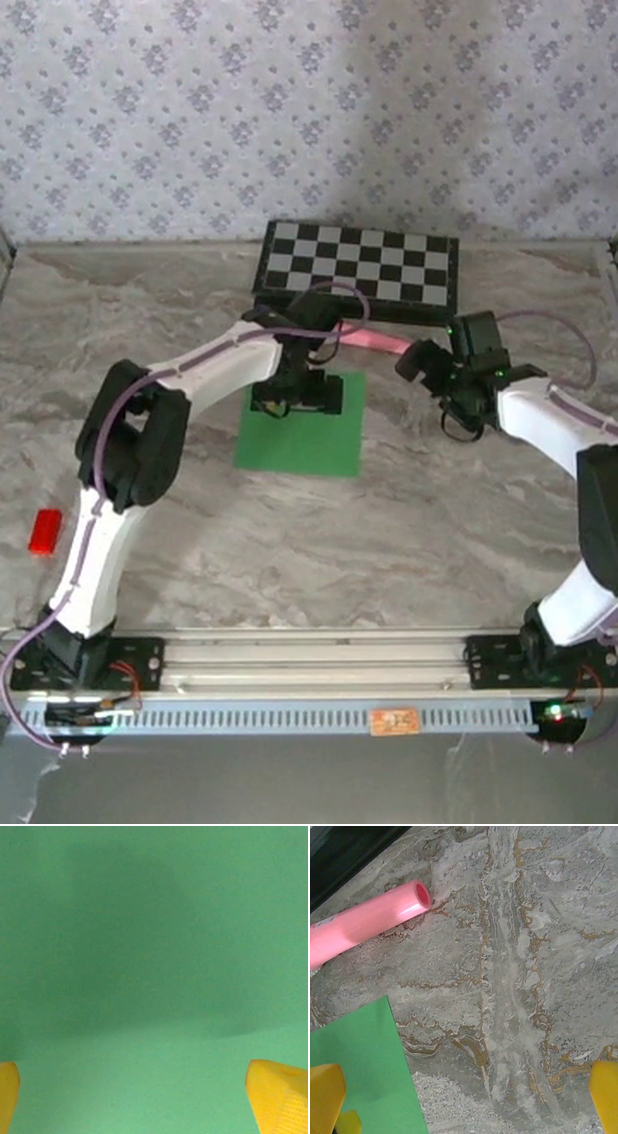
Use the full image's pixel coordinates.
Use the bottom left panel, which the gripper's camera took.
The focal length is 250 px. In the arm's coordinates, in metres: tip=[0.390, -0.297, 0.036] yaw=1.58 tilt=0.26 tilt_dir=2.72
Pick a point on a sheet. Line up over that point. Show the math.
Sheet: at (124, 954)
Spot straight below the gripper: (127, 1056)
Gap right in the picture ≈ -0.001 m
Gap up in the picture ≈ 0.044 m
Picture right, in the arm's axes = (cos(yaw), sin(yaw)) = (cos(1.58), sin(1.58)) = (-0.009, 1.000)
Picture up, in the arm's axes = (-sin(yaw), cos(yaw)) = (-1.000, -0.009)
Move = gap right × picture right + gap up × picture up = -0.001 × (-0.009, 1.000) + 0.044 × (-1.000, -0.009) = (-0.044, -0.001) m
New position = tip + move = (0.390, -0.297) + (-0.044, -0.001) = (0.346, -0.298) m
Distance to move = √((-0.044)² + (-0.001)²) = 0.044 m
Lined up already (within 0.02 m)? 0.044 ≥ 0.02, so no
